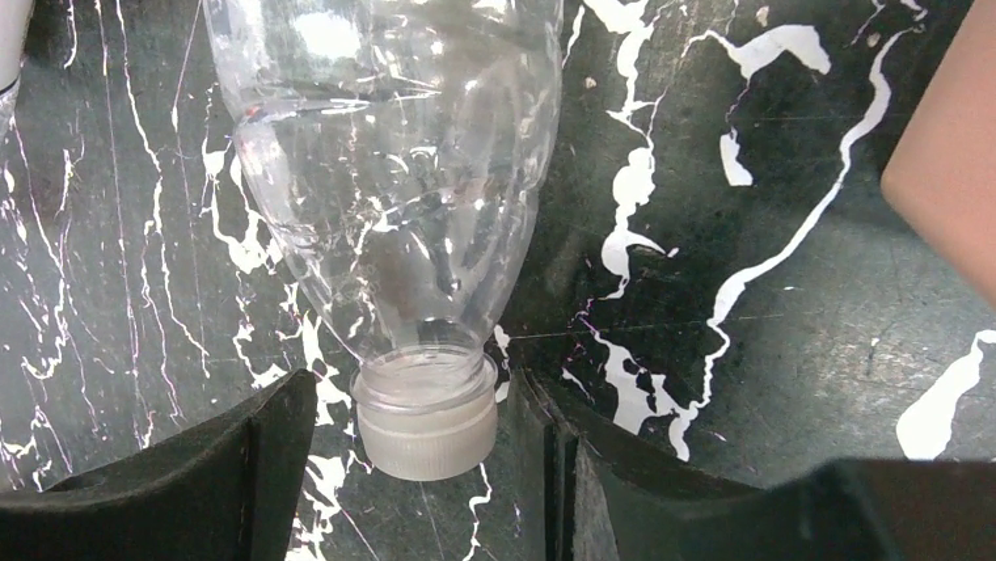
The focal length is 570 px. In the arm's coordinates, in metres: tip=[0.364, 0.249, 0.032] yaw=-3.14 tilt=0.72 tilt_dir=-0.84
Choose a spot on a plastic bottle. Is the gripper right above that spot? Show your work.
Plastic bottle: at (392, 89)
Going straight down, the gripper lands at: (409, 380)
Offset right in the picture ~ 0.011 m, ignoring height (the point only appears left of the landing spot because of the viewpoint)
Offset up in the picture ~ 0.071 m
Picture right, in the arm's axes = (cos(yaw), sin(yaw)) = (cos(-3.14), sin(-3.14)) = (-1.000, -0.002)
Picture up, in the arm's axes = (-sin(yaw), cos(yaw)) = (0.002, -1.000)
Move = offset right * picture right + offset up * picture up = 0.011 * (-1.000, -0.002) + 0.071 * (0.002, -1.000) = (-0.011, -0.071) m
Target = tip + move = (0.364, 0.249) + (-0.011, -0.071) = (0.353, 0.178) m
Distance to move = sqrt((-0.011)**2 + (-0.071)**2) = 0.072 m
Lined up (within 0.02 m)? 0.072 >= 0.02, so no
